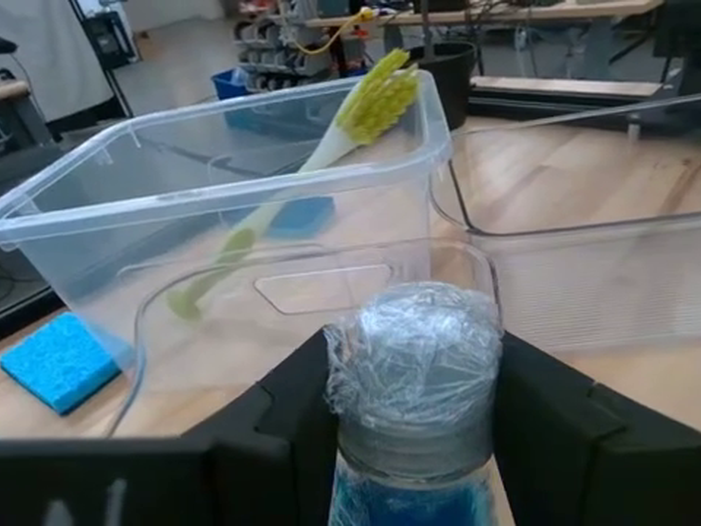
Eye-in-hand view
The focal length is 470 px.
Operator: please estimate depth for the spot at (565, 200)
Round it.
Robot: That's 18 inches.
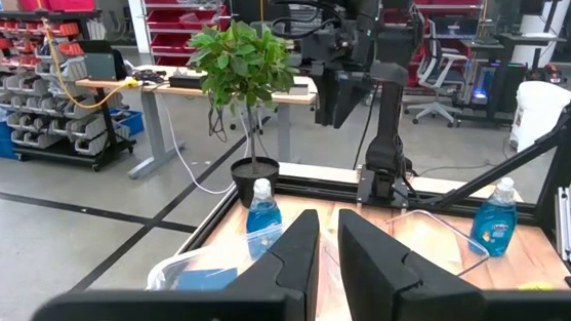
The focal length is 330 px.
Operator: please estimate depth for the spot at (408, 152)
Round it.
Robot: That's 123 inches.
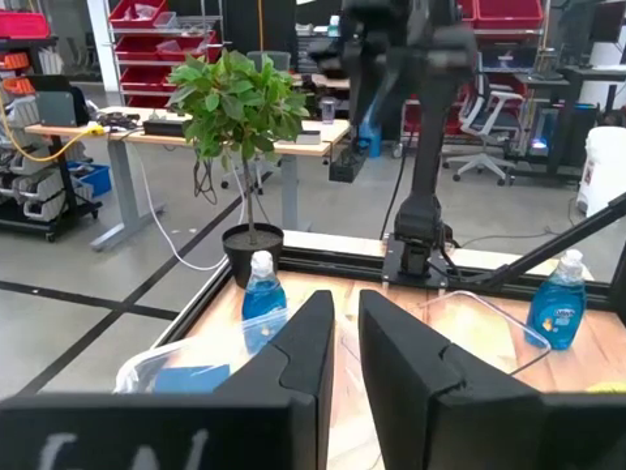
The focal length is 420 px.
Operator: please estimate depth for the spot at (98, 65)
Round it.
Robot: That's 210 inches.
